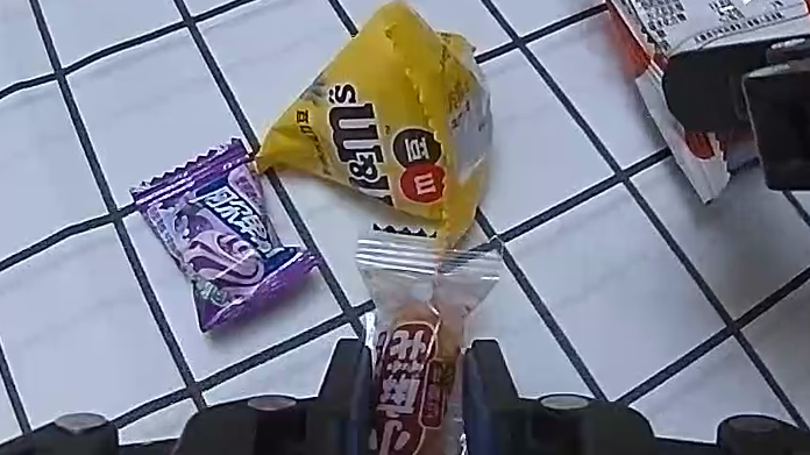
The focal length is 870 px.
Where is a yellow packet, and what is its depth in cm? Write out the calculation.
Location: (396, 115)
Edges: (315, 78), (488, 148)
Span in the image = √((488 - 315)² + (148 - 78)²) = 187 px
Physical span ≈ 4.0 cm
Distance = focal length · physical span / span in the image = 870 · 4.0 / 187 = 18.6 cm
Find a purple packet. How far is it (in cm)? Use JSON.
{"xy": [207, 214], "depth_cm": 18.4}
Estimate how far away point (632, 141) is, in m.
0.216
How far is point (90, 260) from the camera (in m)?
0.187
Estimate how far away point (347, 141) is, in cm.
18.3
